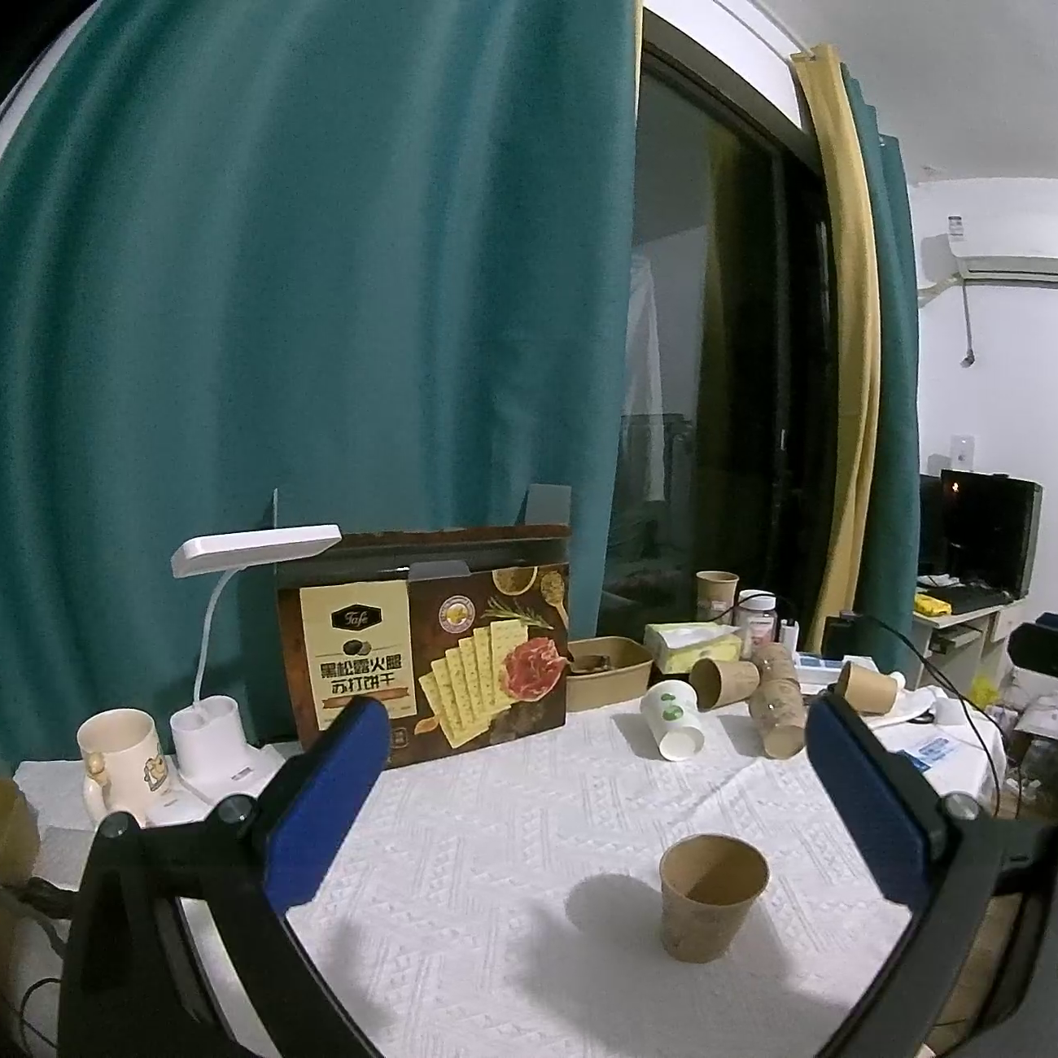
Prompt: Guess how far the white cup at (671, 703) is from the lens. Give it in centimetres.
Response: Roughly 56.5 centimetres

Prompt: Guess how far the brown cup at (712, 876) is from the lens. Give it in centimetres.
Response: Roughly 29.8 centimetres

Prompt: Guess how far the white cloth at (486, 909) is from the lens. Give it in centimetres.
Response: Roughly 31.1 centimetres

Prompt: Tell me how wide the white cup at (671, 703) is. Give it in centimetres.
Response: Roughly 5.8 centimetres

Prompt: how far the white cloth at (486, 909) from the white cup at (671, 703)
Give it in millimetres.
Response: Roughly 324 millimetres

